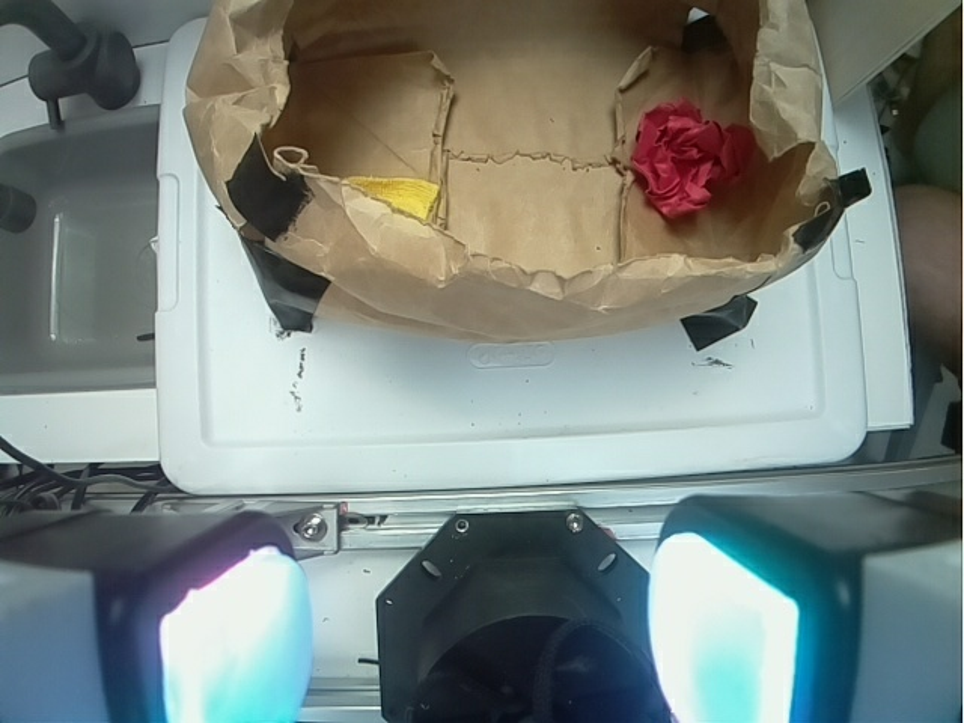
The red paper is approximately 56 mm in width.
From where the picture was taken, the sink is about 337 mm away.
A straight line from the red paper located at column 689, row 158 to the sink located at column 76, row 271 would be 405 mm long.
